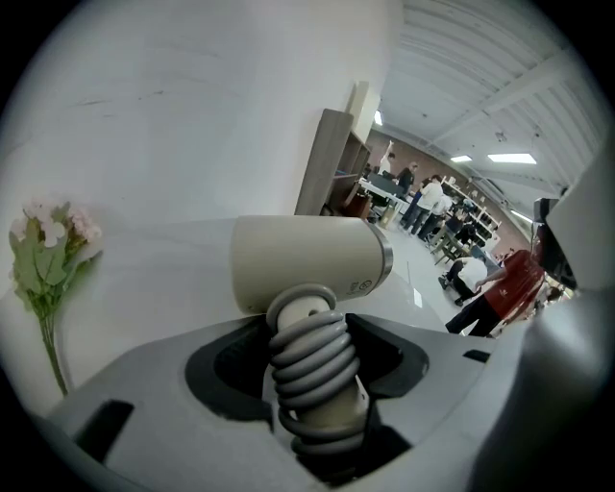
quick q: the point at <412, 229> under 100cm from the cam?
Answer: No
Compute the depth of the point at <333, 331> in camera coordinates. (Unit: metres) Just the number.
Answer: 0.081
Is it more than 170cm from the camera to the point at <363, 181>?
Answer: Yes
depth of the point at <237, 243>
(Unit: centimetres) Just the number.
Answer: 9.2
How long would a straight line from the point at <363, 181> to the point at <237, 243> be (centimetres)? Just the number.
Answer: 364.6
